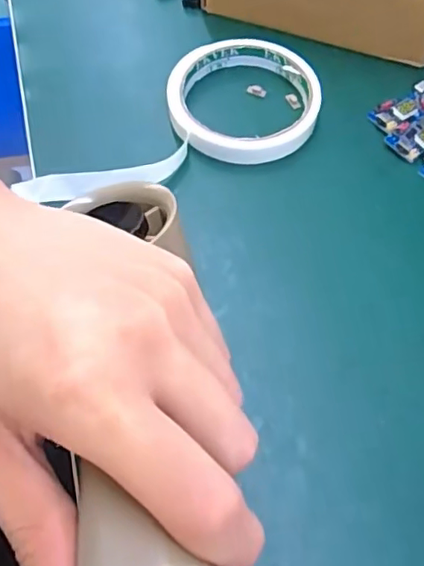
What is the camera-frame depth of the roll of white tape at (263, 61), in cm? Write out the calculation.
Edges: (166, 101), (322, 101)
Actual span across the view ~ 9.6 cm
Span in pixels = 322 - 166 = 156 px
Focal length ~ 570 px
Distance = focal length * actual span / span in pixels = 570 * 9.6 / 156 = 35.1 cm
